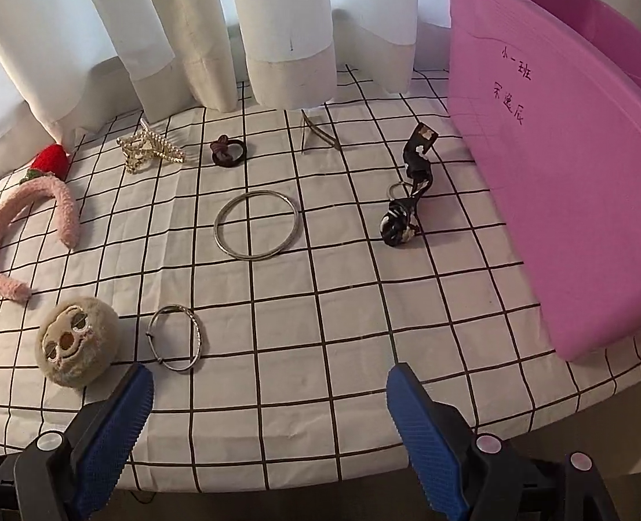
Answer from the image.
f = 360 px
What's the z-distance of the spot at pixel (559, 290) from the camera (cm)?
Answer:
21.0 cm
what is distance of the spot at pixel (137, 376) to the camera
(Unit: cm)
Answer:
9.6 cm
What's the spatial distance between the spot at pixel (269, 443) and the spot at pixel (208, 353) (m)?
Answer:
0.077 m
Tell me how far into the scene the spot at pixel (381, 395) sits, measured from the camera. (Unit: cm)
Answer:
21.8 cm
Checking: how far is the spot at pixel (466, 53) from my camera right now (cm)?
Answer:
26.5 cm
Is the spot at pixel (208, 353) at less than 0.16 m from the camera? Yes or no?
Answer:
no
